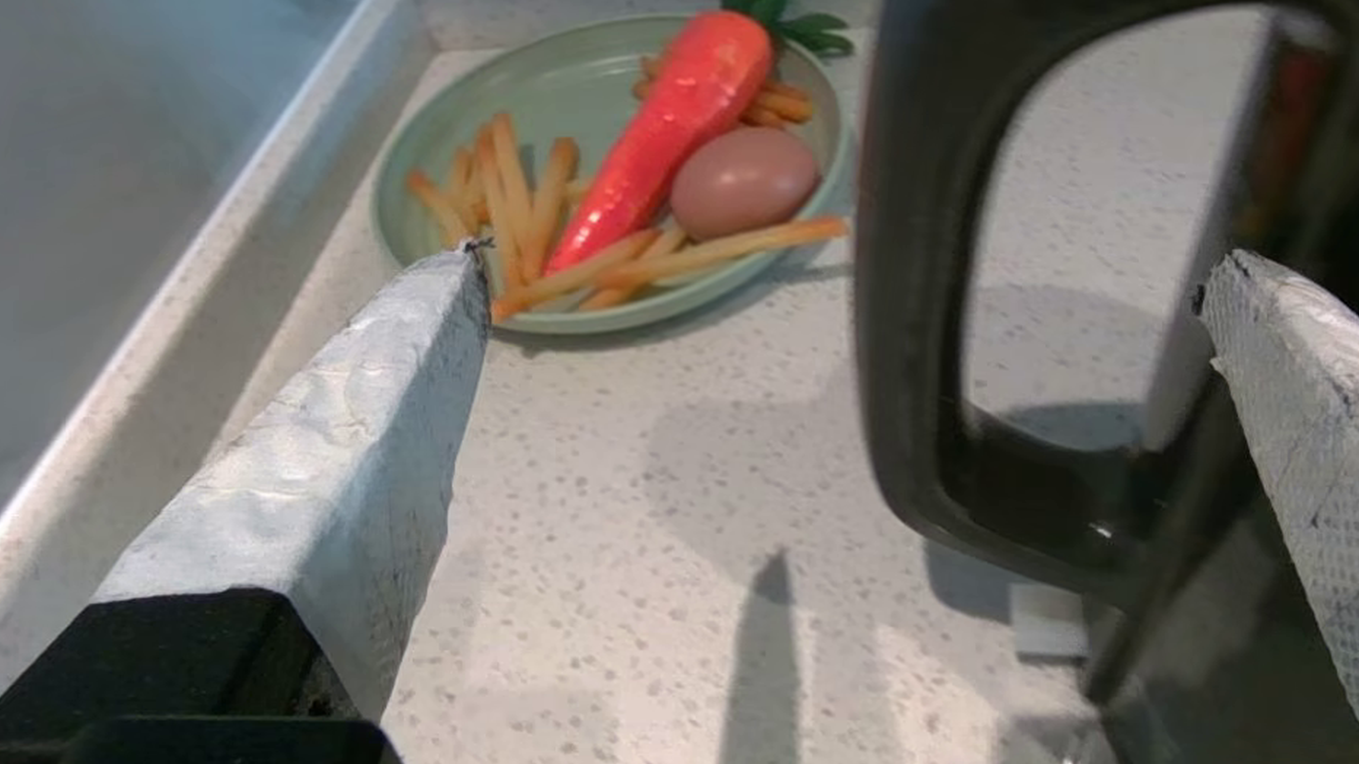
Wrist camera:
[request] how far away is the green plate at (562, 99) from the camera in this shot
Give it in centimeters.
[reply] 45.0
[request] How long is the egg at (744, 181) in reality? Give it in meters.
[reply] 0.058
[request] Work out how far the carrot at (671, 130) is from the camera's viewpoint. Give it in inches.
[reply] 15.1
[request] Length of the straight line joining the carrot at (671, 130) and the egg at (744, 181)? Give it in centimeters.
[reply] 4.9
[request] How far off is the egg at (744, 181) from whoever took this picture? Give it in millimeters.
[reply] 355
